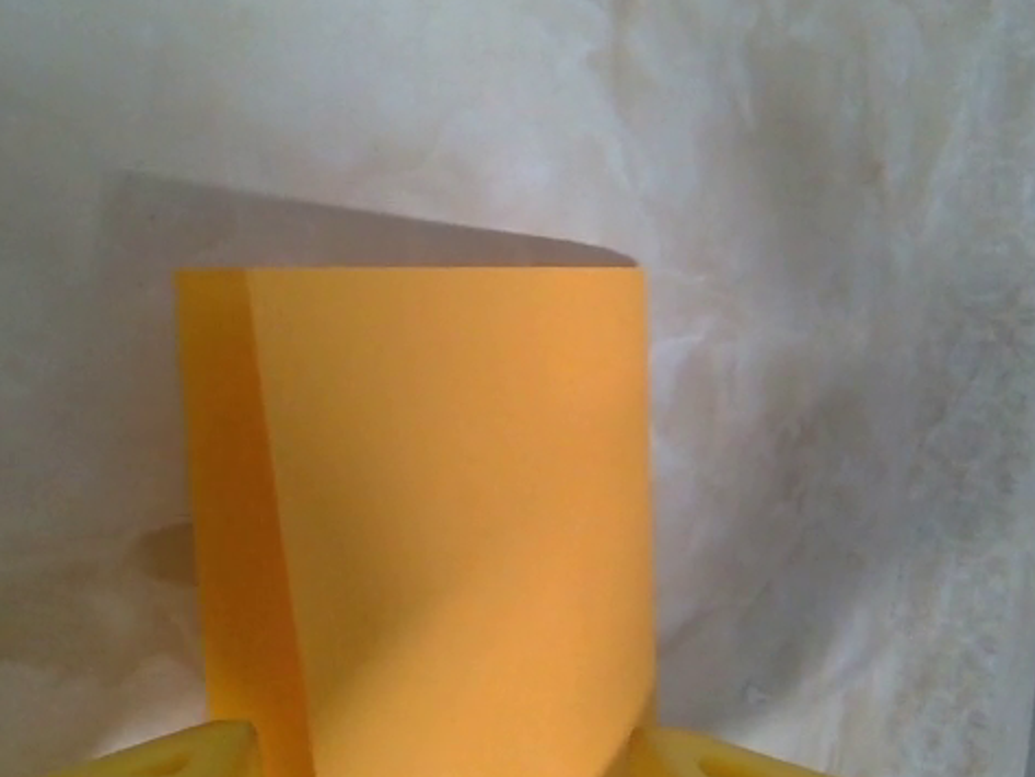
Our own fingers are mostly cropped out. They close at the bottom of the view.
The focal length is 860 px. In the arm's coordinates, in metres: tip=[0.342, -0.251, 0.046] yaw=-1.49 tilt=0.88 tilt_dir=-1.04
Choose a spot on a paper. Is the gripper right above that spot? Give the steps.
Paper: at (451, 581)
Going straight down, the gripper lands at: (375, 738)
Error right in the picture ≈ 0.015 m
Error up in the picture ≈ 0.016 m
Picture right, in the arm's axes = (cos(yaw), sin(yaw)) = (cos(-1.49), sin(-1.49)) = (0.081, -0.997)
Picture up, in the arm's axes = (-sin(yaw), cos(yaw)) = (0.997, 0.081)
Move = error right × picture right + error up × picture up = 0.015 × (0.081, -0.997) + 0.016 × (0.997, 0.081) = (0.017, -0.014) m
New position = tip + move = (0.342, -0.251) + (0.017, -0.014) = (0.359, -0.265) m
Length of the move = √(0.017² + (-0.014)²) = 0.022 m
Lined up (within 0.02 m)? 0.022 ≥ 0.02, so no
